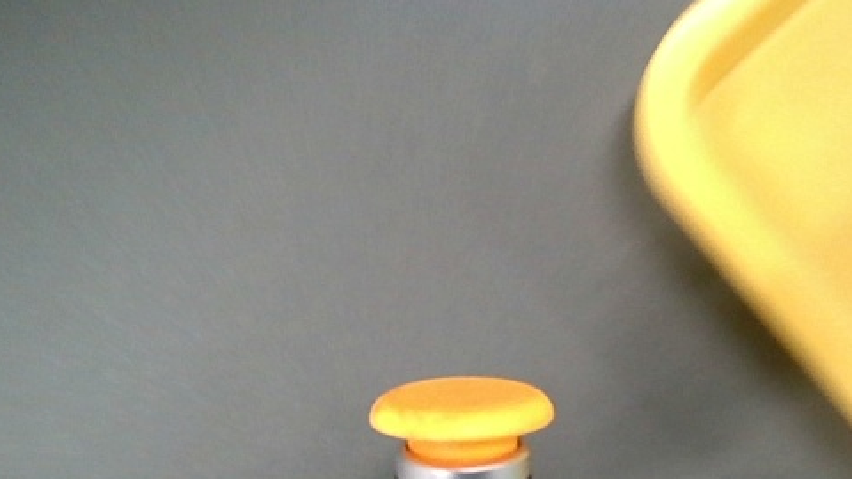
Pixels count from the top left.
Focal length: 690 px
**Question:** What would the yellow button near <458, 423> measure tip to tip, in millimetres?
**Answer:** about 38 mm

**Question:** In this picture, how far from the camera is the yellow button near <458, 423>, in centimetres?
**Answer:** about 13.8 cm

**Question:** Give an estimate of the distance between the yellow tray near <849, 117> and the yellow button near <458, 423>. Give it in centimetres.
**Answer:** about 18.8 cm

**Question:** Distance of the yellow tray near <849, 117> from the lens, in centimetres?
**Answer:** about 23.7 cm

